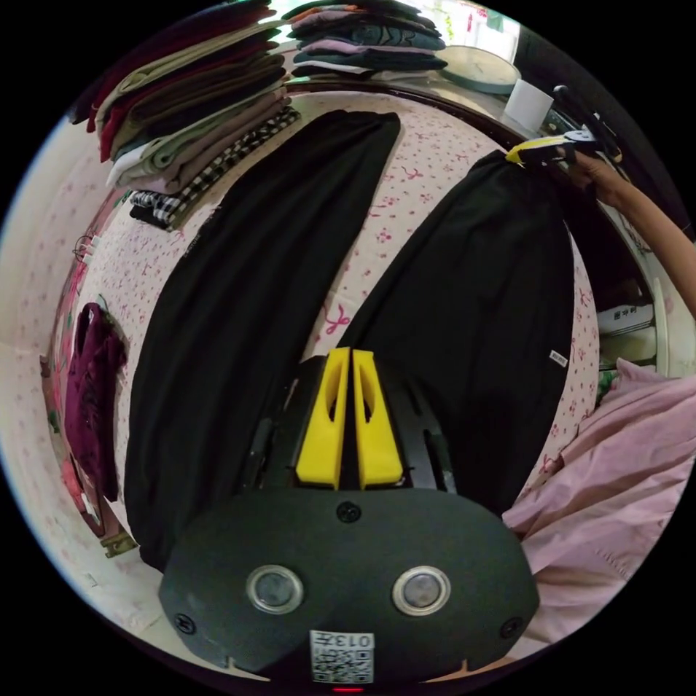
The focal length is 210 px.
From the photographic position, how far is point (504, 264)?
0.695 feet

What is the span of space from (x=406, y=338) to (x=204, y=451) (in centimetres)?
28.5

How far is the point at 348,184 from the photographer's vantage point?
0.25 m

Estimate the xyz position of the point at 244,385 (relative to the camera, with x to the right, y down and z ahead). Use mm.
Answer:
(-119, 42, 216)

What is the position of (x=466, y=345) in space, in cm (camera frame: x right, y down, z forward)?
(13.0, -0.3, 20.4)

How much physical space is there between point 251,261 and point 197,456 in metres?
0.27

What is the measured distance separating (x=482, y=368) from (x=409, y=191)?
263 mm

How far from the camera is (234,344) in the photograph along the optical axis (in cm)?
22.3

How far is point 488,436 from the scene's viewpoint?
18.7cm

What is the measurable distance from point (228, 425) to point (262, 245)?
0.23 meters

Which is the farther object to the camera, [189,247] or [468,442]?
[189,247]

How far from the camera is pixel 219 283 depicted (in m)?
0.24

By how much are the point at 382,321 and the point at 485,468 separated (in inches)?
8.32

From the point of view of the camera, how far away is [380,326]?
0.699ft

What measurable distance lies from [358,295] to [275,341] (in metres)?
0.10

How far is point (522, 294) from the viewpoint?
0.21 meters

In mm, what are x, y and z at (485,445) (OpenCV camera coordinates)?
(157, 110, 186)

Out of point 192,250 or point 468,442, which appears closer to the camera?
point 468,442

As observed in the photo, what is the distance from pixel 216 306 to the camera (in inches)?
9.12

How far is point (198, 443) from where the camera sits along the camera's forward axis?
209mm
